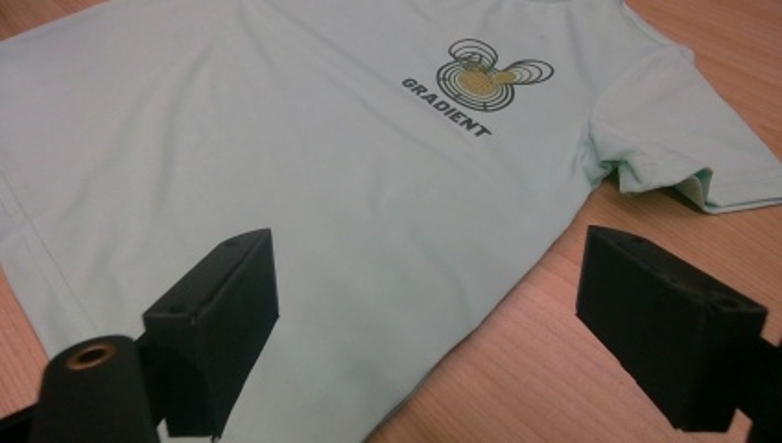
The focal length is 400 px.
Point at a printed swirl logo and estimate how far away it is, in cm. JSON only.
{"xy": [476, 85], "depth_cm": 25.8}
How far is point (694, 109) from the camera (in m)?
0.25
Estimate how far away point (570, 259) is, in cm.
19.5
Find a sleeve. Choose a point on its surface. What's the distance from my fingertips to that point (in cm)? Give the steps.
Where the fingertips would meet: at (422, 244), depth ≈ 11.2 cm
Sleeve: at (679, 157), depth ≈ 19.5 cm
Forward = object depth - fingertip depth = 19.5 - 11.2 = 8.3 cm
Right of the fingertips ≈ 13.3 cm
Down from the fingertips ≈ -3.8 cm
Distance = √(forward² + right² + down²) = √(8.3² + 13.3² + (-3.8)²) = 16.1 cm
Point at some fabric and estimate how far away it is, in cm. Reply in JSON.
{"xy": [406, 130], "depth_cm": 23.5}
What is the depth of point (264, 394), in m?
0.16
